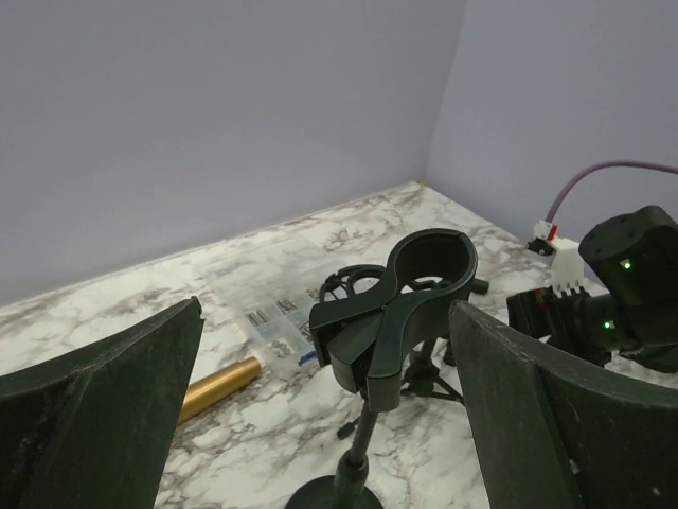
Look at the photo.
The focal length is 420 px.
- distance, fingertips to the stand located at (342,490) (cm): 23.2
- the gold microphone located at (217,386) distance from fingertips (cm): 38.4
